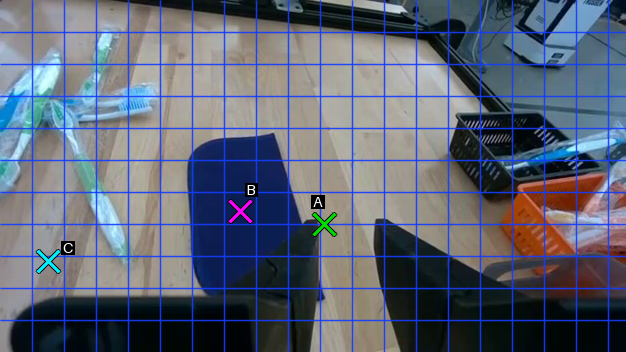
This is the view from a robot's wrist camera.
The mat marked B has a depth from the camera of 29 cm.
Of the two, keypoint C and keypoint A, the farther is keypoint A.
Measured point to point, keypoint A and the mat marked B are 8 cm apart.
